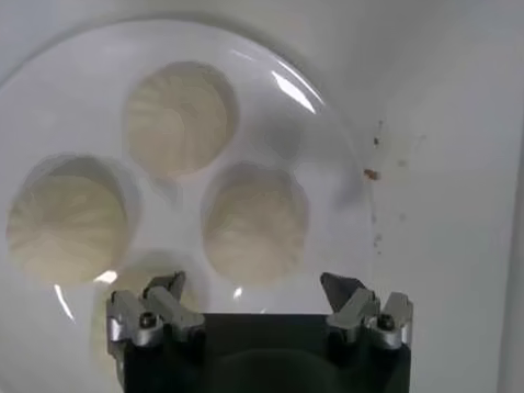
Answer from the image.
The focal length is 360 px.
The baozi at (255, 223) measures 8 centimetres across.
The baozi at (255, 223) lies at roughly 29 centimetres from the camera.
